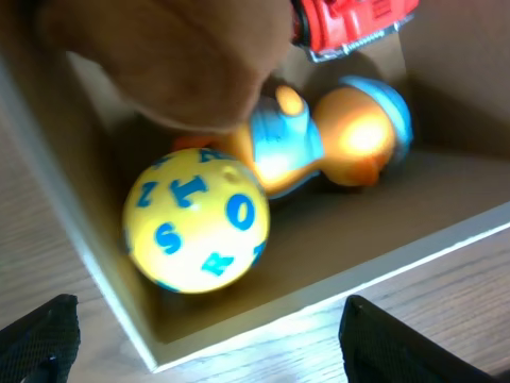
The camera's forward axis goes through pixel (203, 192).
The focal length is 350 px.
Starting at the gripper's fingertips, how far do you go along each camera axis (x forward, y right, z down) to get to the red toy truck? Answer in inches as x, y, z.
(2.3, 2.4, -4.3)
xyz of the lettered ball relative to the camera, in inches, axes x forward, y right, z down.
(5.4, -0.1, 0.3)
